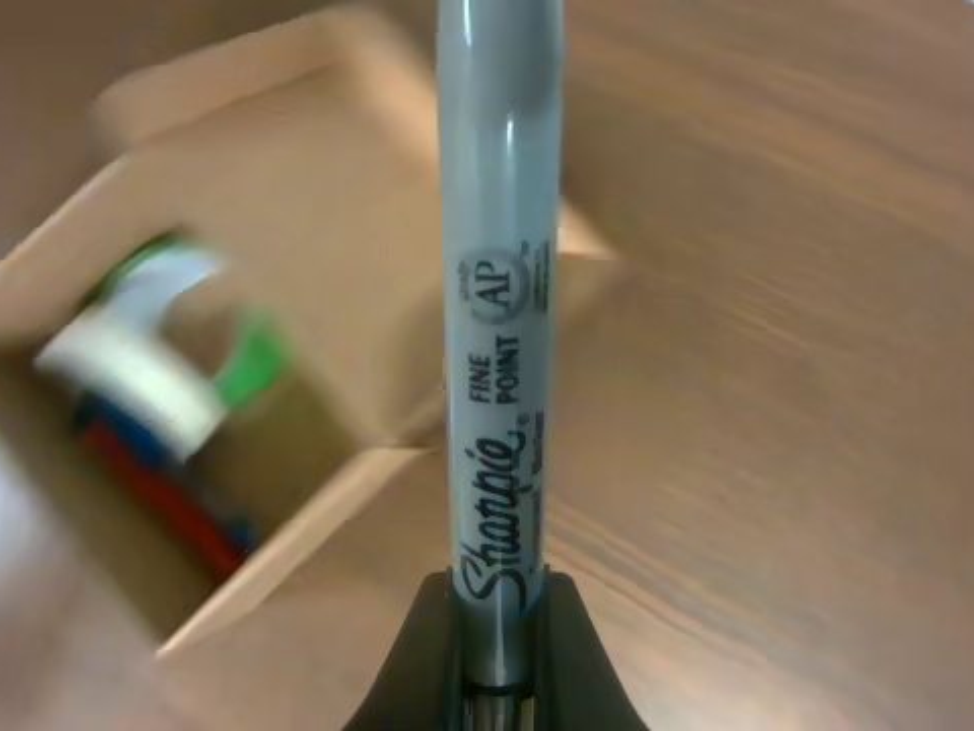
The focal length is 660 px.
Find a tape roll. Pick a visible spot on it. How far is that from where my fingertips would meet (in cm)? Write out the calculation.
Where the fingertips would meet: at (500, 605), depth ≈ 9.5 cm
Tape roll: at (116, 364), depth ≈ 33.6 cm
Ahead = object depth − fingertip depth = 33.6 − 9.5 = 24.1 cm
Right of the fingertips ≈ -19.7 cm
Down from the fingertips ≈ -3.4 cm
Distance = √(ahead² + right² + down²) = √(24.1² + (-19.7)² + (-3.4)²) = 31.3 cm
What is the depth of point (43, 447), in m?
0.326
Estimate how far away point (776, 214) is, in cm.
39.5
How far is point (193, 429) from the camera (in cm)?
34.6
